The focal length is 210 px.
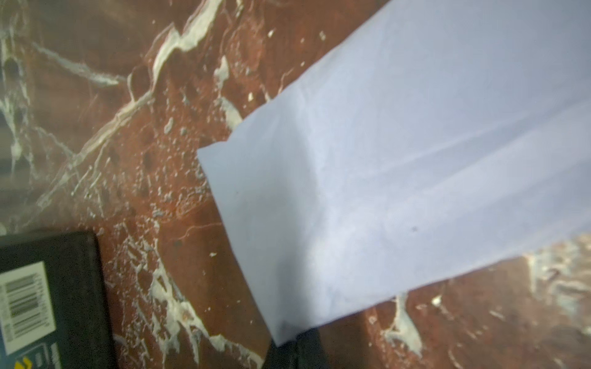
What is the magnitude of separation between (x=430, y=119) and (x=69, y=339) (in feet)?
0.78

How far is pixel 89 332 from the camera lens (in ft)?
0.48

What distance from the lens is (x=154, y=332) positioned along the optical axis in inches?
5.67

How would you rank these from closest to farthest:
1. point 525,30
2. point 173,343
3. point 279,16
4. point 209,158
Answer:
point 525,30, point 279,16, point 209,158, point 173,343

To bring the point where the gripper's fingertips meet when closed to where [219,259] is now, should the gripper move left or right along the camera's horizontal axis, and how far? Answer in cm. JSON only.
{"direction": "left", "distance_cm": 4.3}

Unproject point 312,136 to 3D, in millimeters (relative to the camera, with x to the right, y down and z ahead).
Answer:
(8, -20, 94)

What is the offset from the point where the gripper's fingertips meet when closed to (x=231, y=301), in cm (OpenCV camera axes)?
(-3.7, 1.2, 2.2)

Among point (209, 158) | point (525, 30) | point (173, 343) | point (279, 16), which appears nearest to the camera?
point (525, 30)

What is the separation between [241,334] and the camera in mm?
117

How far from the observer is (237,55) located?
0.341 ft

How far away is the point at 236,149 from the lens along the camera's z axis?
109 millimetres

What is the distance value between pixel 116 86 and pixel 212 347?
0.17 metres

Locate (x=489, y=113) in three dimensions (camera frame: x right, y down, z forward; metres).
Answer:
(0.068, -0.023, 0.072)

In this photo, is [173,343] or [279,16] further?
[173,343]

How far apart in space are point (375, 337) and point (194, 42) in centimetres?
16.4

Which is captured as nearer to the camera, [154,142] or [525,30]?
[525,30]

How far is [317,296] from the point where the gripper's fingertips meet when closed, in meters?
0.01

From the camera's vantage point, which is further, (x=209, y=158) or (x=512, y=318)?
(x=209, y=158)

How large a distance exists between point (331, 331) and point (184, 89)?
5.61 inches

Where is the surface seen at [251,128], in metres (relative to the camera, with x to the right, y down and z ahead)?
(-0.022, -0.026, 0.105)

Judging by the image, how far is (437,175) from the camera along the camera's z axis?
0.08 metres

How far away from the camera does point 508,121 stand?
0.230 feet

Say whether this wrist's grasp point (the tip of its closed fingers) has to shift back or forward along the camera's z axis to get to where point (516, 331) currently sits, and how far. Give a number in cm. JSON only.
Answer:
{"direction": "back", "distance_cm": 2.2}

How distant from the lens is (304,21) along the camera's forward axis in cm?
9.1

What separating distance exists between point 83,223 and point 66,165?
0.05 m

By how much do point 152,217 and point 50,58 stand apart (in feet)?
0.50

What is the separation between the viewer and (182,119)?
0.12 meters
